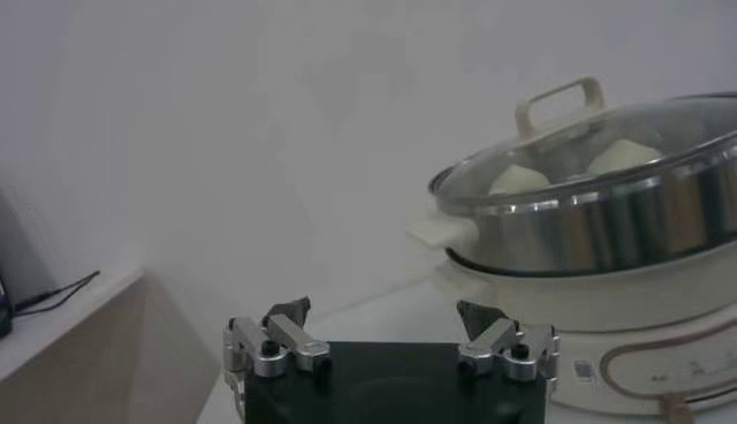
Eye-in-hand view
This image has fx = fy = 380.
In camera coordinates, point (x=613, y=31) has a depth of 25.0 inches.
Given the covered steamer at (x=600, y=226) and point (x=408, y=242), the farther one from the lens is point (x=408, y=242).
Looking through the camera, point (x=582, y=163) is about 19.4 inches away.
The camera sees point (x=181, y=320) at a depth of 27.8 inches.
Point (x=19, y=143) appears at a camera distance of 24.6 inches.
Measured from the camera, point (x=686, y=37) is 25.5 inches away.
